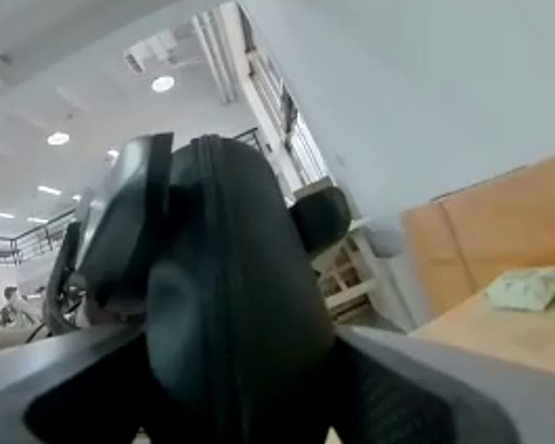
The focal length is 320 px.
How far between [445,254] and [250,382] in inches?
52.94

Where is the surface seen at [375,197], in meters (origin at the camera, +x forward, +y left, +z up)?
(1.891, -0.595, 0.136)

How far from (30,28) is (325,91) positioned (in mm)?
1935

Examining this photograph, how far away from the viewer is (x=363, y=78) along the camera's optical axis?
1.387 m

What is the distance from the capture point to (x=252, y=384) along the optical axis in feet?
0.270

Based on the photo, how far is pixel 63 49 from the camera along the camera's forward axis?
1.497 m

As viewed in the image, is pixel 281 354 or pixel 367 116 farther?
pixel 367 116

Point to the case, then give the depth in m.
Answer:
(216, 313), 0.093 m

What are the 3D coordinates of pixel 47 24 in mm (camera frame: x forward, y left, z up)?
(1408, 1421, 1201)

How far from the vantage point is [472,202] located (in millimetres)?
963

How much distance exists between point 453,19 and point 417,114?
0.434m

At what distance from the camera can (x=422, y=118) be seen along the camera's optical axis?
112.8 cm

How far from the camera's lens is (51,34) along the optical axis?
1.500m

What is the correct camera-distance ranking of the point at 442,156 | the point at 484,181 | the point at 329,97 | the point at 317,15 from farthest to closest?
the point at 329,97, the point at 317,15, the point at 442,156, the point at 484,181

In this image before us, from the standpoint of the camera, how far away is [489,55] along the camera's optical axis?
2.245 ft

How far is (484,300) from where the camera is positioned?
77.6 centimetres

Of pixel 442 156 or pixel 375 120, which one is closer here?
pixel 442 156

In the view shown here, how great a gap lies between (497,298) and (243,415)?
0.807 m
